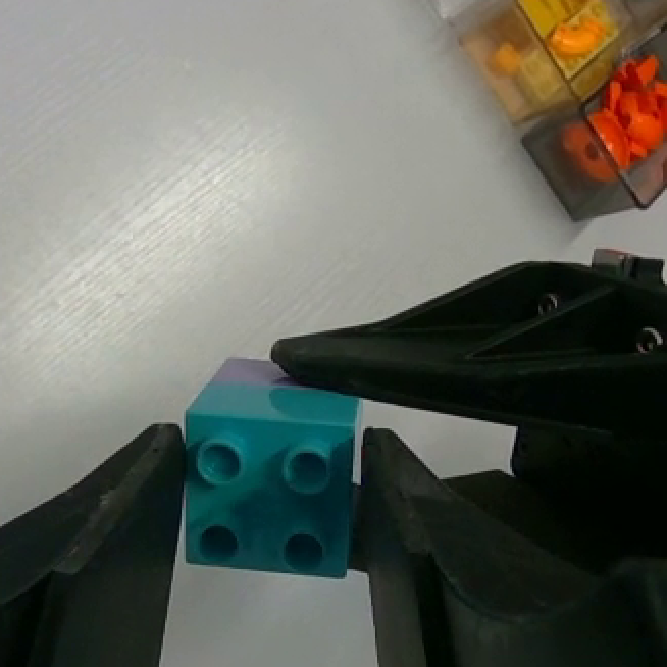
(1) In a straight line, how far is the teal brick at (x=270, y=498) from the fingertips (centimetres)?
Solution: 1.0
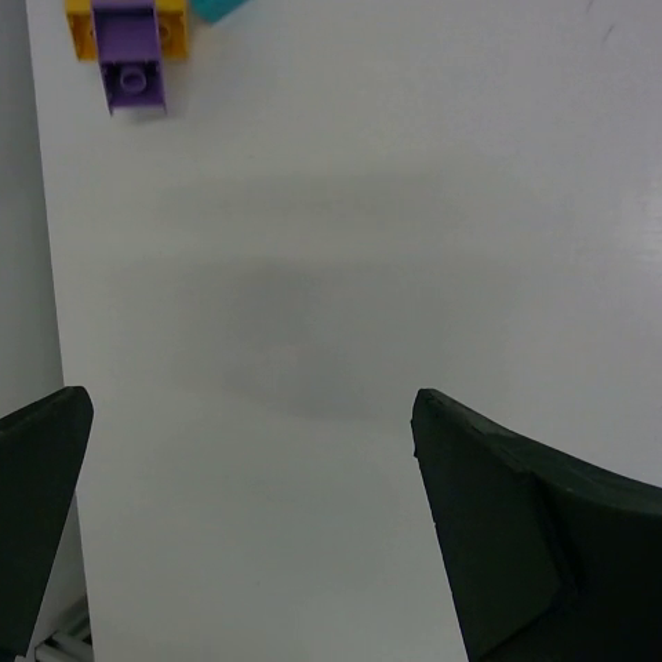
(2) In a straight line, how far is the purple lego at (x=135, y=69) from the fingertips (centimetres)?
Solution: 21.2
